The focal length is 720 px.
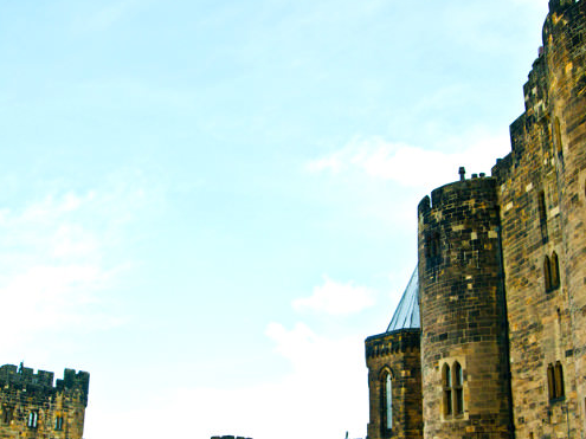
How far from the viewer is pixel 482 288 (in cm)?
2492

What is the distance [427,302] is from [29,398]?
90.8 ft

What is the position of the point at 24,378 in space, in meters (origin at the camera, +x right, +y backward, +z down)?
(-16.11, -43.39, 9.54)

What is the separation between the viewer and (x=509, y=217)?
2460 centimetres

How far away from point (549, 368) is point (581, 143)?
7.43 metres

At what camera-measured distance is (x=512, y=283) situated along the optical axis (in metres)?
23.8

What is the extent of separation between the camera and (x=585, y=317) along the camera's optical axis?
16331 mm

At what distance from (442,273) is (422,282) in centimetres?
125

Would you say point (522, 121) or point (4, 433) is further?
point (4, 433)

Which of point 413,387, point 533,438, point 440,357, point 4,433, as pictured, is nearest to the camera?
point 533,438

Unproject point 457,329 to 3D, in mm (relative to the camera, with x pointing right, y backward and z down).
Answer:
(5763, -25037, 3859)

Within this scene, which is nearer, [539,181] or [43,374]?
[539,181]

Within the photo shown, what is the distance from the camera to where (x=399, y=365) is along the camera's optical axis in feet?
114

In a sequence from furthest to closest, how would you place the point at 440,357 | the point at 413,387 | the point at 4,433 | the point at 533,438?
the point at 4,433 > the point at 413,387 > the point at 440,357 > the point at 533,438

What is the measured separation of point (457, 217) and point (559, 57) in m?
8.74

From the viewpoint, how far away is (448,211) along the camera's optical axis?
87.7 ft

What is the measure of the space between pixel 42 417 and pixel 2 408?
2.43 metres

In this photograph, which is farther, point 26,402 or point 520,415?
point 26,402

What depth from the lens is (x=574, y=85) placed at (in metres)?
17.7

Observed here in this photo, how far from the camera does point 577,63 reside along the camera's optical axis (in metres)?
17.8

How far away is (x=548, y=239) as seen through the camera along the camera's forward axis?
21863 mm

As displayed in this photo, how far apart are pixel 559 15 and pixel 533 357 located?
10.1 meters

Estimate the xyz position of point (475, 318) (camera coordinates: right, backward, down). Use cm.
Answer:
(630, -2470, 344)
